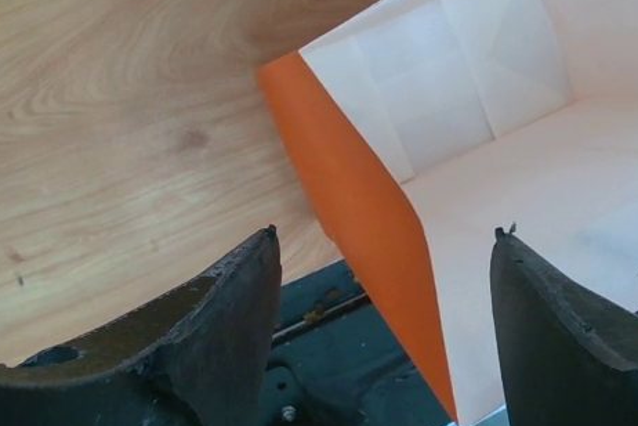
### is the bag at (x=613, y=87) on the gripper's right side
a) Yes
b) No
a)

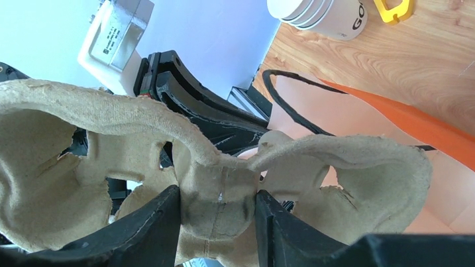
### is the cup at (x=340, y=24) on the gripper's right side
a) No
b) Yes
b)

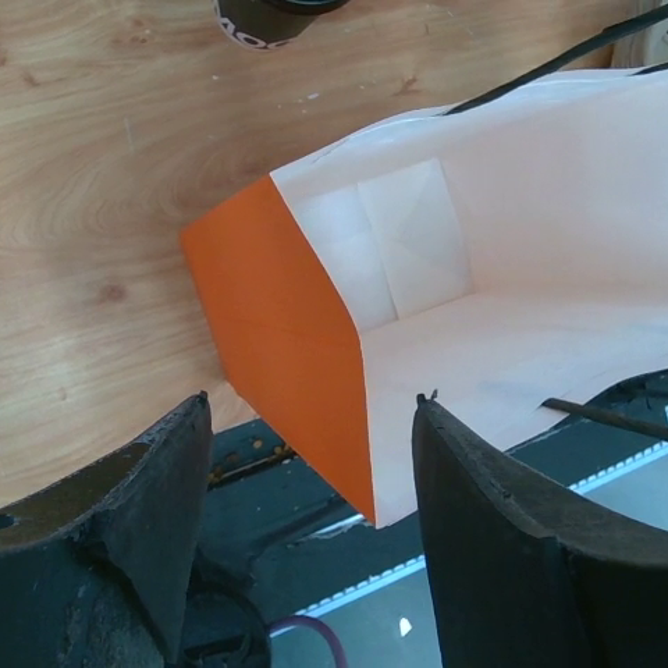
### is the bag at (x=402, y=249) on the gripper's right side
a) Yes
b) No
a)

